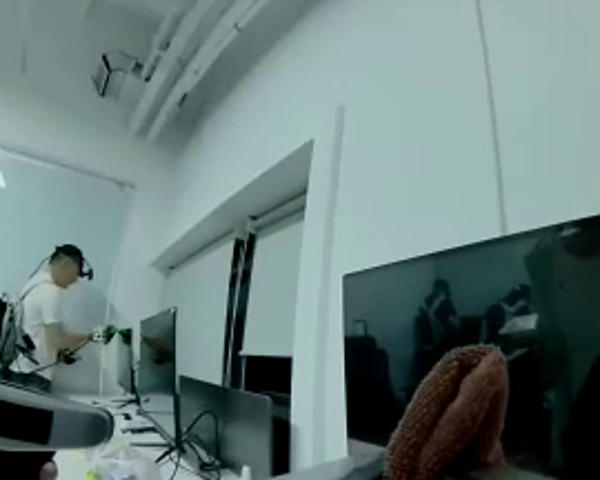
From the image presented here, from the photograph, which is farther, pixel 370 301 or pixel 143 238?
pixel 143 238

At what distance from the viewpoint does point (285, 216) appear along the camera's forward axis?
1.505 m

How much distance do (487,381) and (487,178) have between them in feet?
1.900

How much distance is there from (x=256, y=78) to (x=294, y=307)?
4.358 ft

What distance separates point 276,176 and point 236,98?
39.81 inches

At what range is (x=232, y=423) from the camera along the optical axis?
89.3 centimetres

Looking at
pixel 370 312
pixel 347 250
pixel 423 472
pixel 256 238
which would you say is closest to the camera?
pixel 423 472

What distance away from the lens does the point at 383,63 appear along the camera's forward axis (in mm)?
954

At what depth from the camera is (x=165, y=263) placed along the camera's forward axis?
2698 millimetres

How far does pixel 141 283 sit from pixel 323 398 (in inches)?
93.66

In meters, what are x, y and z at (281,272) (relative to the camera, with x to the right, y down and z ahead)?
(-0.079, 0.130, 1.411)

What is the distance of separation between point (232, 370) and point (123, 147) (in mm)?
2187

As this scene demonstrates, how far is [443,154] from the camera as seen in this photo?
66.6 cm

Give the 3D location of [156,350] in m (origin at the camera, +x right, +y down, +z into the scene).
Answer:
(-0.459, 0.324, 1.044)

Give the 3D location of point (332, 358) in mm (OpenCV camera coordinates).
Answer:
(67, 280, 770)

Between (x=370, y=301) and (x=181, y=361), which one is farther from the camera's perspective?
(x=181, y=361)

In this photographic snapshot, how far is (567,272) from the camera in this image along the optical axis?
203 mm

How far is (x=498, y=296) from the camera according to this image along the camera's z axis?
0.252 m

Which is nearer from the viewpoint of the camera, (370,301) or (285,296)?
(370,301)

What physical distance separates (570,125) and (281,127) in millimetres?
1100

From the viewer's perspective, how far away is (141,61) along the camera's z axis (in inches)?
106.84

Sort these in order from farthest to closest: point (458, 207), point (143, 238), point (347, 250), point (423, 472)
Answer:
1. point (143, 238)
2. point (347, 250)
3. point (458, 207)
4. point (423, 472)

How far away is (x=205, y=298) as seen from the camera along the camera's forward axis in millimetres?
1964
